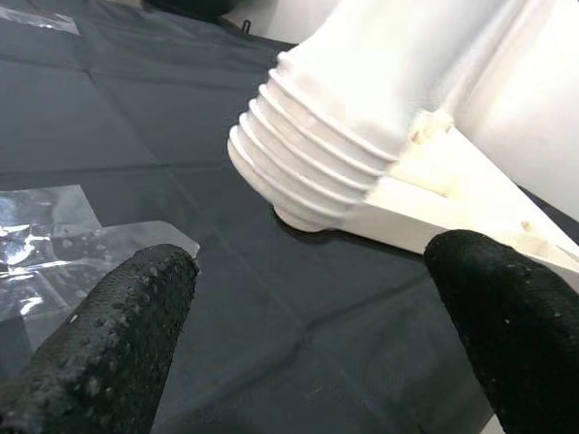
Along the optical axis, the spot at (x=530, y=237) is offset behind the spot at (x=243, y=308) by 17 cm.
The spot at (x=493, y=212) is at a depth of 48 cm.
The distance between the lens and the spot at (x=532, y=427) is 7 cm.
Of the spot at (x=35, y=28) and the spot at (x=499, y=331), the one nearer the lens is the spot at (x=499, y=331).
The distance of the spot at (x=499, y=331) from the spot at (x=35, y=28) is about 58 cm.
